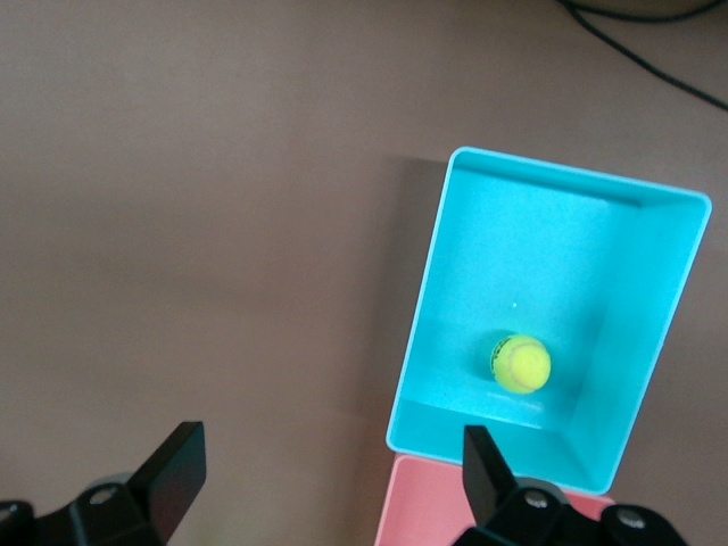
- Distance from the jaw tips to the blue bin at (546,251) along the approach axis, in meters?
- about 0.354 meters
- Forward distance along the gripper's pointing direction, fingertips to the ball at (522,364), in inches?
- about 12.1 inches
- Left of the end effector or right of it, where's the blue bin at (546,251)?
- right
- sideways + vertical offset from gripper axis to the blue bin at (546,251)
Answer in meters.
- 0.224 meters right / 0.045 meters up
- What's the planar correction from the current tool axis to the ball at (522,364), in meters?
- 0.184 meters right / 0.075 meters down
